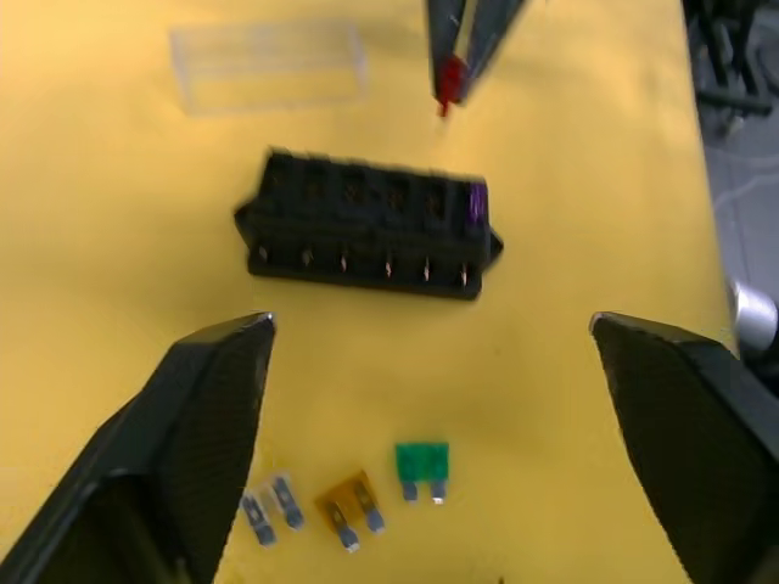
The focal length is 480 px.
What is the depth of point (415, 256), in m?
0.179
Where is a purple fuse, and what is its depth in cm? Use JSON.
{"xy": [476, 202], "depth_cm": 18.1}
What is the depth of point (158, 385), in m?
0.065
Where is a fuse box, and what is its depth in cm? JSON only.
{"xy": [369, 224], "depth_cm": 17.2}
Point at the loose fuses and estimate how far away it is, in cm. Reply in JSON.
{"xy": [354, 503], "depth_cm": 15.1}
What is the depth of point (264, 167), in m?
0.180
